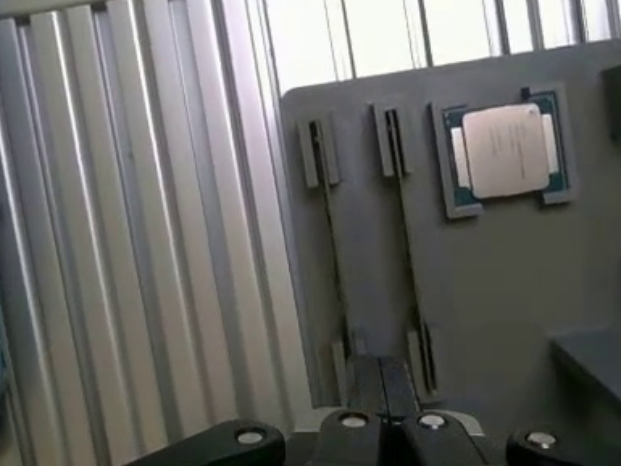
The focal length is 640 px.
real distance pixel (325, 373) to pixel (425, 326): 5.9 cm
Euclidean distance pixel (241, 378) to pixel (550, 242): 17.4 cm
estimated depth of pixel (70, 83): 33.0 cm
